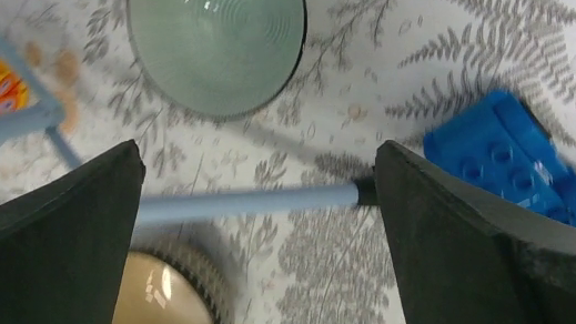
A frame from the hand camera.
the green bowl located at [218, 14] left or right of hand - Left.
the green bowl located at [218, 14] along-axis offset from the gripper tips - 15.3 cm.
